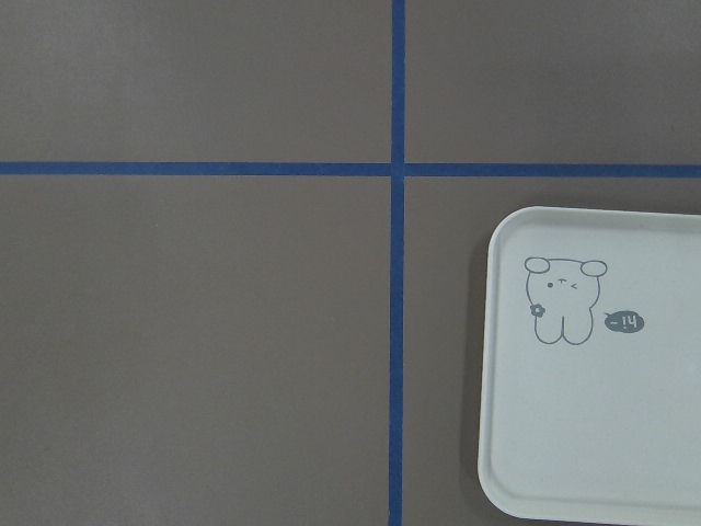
pixel (x=119, y=153) distance from lens = 39.0 cm
pixel (x=512, y=106) distance from lens = 38.4 cm
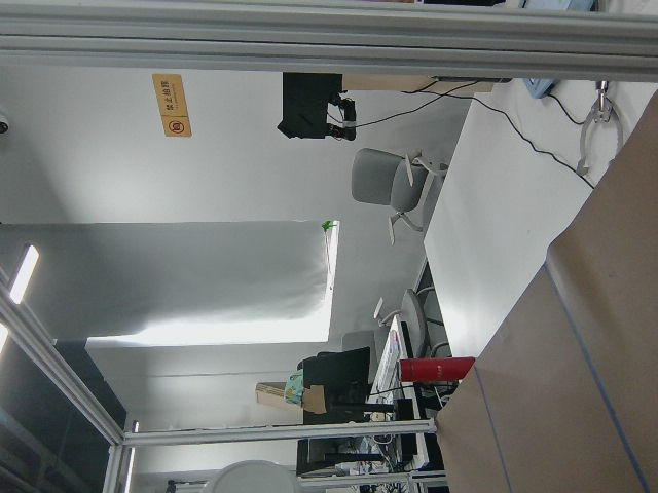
pixel (x=445, y=365) distance from lens = 136.4 cm
pixel (x=628, y=335) distance from lens = 62.1 cm
